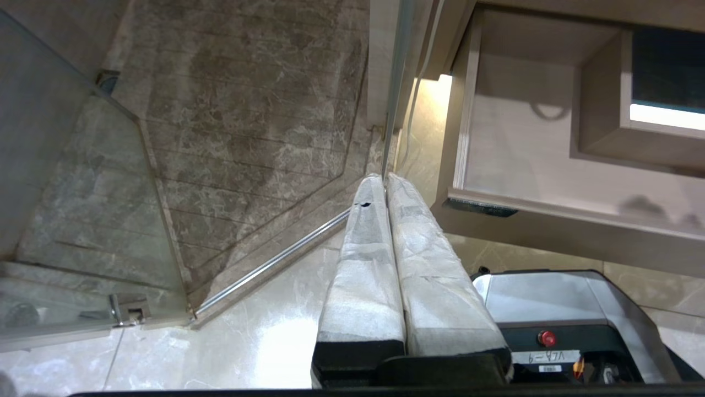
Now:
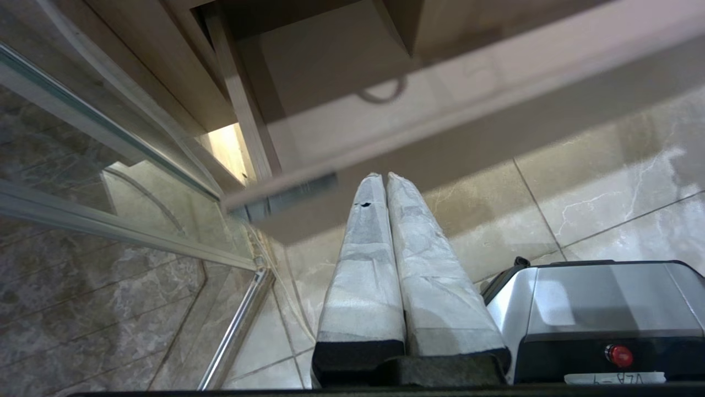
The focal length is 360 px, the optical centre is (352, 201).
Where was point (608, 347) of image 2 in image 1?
[540, 332]
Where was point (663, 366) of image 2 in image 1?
[579, 346]
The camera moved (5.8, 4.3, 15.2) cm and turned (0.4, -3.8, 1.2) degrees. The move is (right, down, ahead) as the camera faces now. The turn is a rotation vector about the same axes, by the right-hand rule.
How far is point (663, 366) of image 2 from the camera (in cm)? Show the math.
Same point in image 1: (579, 346)
Lens distortion: small
With the camera's turn undone = (579, 346) rotated by (-0.4, 3.8, -1.2) degrees = (618, 350)
Shift in x = 618 - 663 = -45 px
Pixels from centre = 618 - 352 = 266 px
Depth = (focal length × move right - pixels from centre × move ahead) / shift = (360 × 5.8 - 266 × 15.2) / (-45) = (2088 - 4043.2) / (-45) = -1955.2 / (-45) = 43.4 cm
